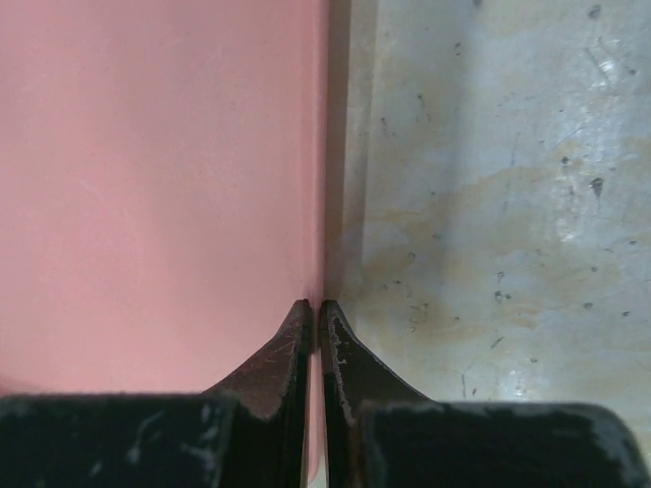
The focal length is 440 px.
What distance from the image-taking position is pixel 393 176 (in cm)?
12.4

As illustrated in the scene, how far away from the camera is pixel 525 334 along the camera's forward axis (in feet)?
0.45

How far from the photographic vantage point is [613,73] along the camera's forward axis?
0.323 ft

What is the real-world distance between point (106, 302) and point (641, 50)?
0.634 ft

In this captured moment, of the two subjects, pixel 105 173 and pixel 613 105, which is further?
pixel 105 173

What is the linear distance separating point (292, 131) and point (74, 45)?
7.2 centimetres

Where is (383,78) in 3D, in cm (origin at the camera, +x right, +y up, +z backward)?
(1.5, 4.2, -11.3)

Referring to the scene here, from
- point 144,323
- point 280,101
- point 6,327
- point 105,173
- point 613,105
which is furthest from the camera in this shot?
point 6,327

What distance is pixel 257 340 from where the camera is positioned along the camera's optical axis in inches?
6.58

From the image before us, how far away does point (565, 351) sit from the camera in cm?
13.6

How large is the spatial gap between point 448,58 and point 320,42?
0.03 meters

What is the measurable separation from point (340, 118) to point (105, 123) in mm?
78

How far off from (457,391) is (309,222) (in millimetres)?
81

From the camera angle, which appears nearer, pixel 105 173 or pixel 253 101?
pixel 253 101

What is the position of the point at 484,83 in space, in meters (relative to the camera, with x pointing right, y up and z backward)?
(0.039, 0.039, -0.106)

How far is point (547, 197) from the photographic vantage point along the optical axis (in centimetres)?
11.5

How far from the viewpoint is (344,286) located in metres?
0.15

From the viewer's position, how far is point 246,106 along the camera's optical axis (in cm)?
12.5

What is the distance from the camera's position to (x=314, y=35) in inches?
4.42

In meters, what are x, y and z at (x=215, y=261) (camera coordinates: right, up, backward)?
(-0.039, -0.006, -0.154)

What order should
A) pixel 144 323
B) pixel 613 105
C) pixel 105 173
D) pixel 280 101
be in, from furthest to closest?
pixel 144 323 → pixel 105 173 → pixel 280 101 → pixel 613 105

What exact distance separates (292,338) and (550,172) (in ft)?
0.25
